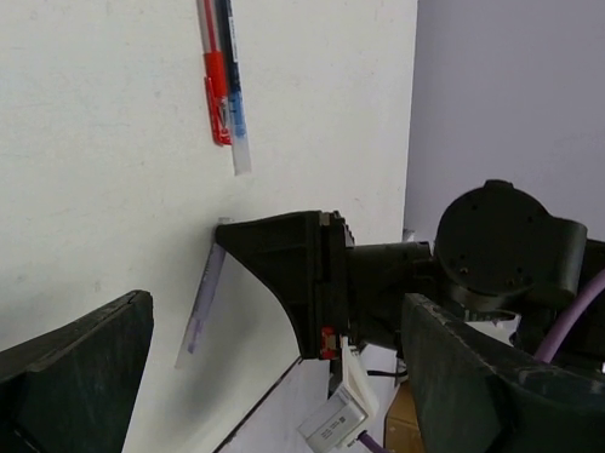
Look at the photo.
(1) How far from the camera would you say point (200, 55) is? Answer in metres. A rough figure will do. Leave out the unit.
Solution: 0.32
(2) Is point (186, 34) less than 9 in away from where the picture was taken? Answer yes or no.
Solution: No.
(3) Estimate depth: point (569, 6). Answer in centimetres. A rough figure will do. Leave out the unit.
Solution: 71
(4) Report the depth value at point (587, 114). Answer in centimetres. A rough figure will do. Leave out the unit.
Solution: 75
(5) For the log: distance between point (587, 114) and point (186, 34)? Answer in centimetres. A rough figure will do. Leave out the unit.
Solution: 68
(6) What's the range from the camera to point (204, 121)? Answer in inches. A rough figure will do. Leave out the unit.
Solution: 13
